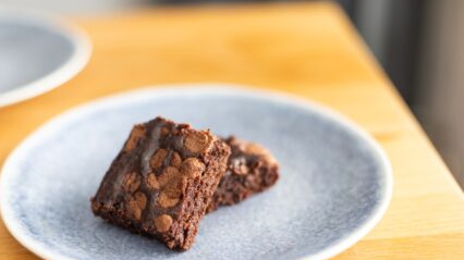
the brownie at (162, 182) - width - 5cm
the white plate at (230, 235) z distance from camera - 56cm
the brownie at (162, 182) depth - 55cm
